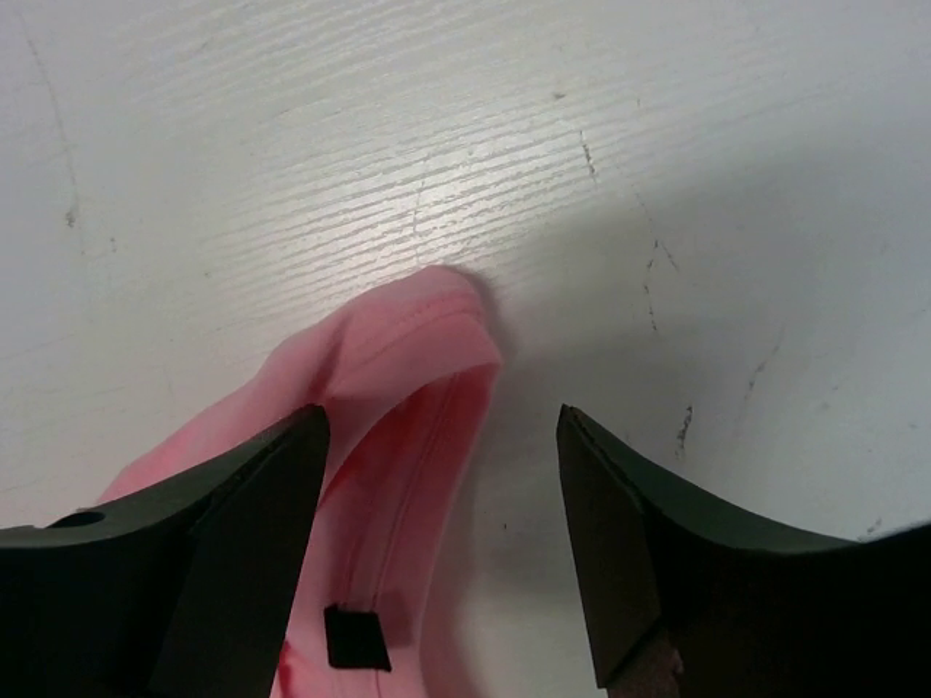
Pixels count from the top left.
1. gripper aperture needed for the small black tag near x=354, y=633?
About 1.5 cm.
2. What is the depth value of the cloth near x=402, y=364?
About 14.3 cm.
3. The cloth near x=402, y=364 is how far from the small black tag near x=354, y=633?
About 7.2 cm.
